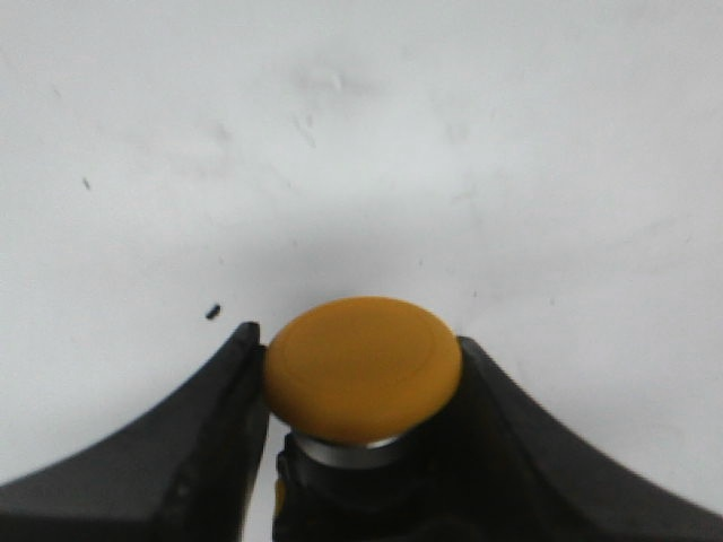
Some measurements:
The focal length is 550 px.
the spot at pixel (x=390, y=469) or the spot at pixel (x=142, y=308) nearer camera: The spot at pixel (x=390, y=469).
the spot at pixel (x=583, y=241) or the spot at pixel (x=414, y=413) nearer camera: The spot at pixel (x=414, y=413).
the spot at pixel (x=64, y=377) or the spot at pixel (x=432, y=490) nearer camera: The spot at pixel (x=432, y=490).
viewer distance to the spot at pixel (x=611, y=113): 8.3 inches.
